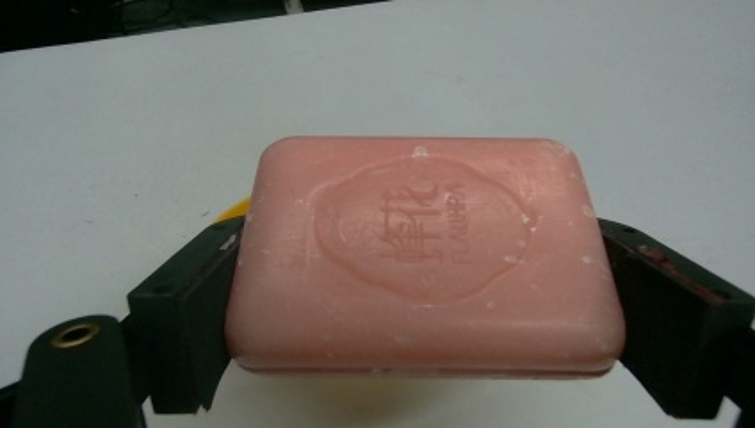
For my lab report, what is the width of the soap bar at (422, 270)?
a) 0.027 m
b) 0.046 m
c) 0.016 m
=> b)
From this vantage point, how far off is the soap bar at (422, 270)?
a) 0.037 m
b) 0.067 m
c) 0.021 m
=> b)
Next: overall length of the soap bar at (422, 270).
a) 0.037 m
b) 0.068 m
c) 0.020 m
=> b)
